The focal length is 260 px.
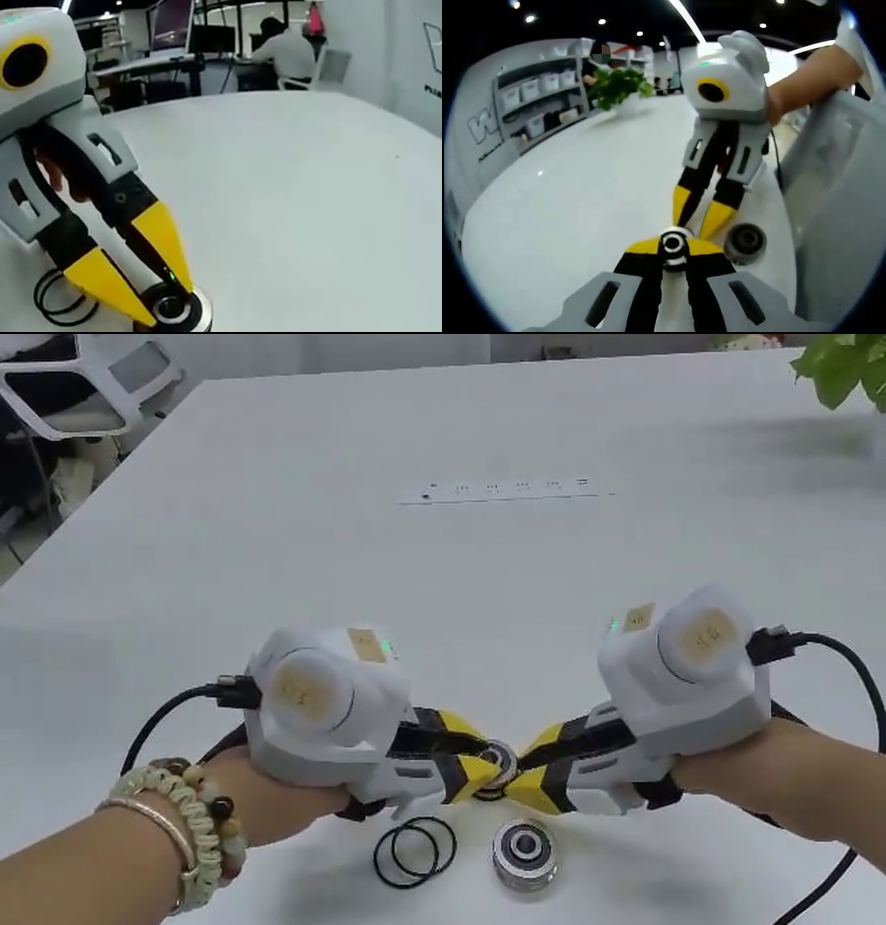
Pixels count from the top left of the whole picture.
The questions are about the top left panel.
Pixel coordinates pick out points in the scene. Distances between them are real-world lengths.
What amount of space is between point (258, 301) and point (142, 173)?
0.625ft

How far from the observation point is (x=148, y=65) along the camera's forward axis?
0.623 metres

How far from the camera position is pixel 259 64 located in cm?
189.2

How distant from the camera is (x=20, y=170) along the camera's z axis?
0.094m

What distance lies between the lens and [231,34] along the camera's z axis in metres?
2.447

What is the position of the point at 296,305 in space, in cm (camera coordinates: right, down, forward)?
(5.2, 8.4, 14.0)

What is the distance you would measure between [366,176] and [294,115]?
252 millimetres

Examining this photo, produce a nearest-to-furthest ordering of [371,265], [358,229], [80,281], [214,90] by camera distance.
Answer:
[80,281] < [371,265] < [358,229] < [214,90]

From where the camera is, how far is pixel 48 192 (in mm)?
103

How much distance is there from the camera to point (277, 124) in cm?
45.4

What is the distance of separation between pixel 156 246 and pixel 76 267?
0.130ft

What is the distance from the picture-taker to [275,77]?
1929mm

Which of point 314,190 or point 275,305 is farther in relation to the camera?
point 314,190

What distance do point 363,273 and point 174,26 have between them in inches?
29.81

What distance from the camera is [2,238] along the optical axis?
0.552 ft

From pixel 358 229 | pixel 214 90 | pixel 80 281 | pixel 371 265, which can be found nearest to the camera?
pixel 80 281

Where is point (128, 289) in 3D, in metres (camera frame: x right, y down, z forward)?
(-0.041, 0.056, 0.100)

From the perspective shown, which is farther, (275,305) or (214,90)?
(214,90)

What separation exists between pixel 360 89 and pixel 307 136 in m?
1.621

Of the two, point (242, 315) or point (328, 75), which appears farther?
point (328, 75)

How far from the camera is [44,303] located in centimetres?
12.0

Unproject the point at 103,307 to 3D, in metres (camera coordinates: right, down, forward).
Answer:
(-0.071, 0.086, 0.126)

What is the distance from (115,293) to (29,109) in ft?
0.316
